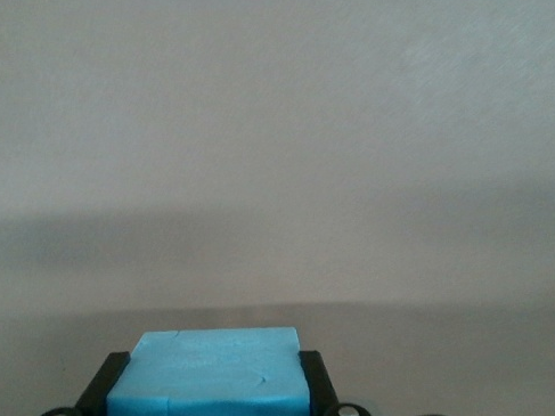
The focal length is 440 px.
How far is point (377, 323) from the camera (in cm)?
22.2
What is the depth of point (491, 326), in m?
0.216
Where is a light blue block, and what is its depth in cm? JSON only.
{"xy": [207, 405], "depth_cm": 12.6}
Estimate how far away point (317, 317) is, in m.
0.225
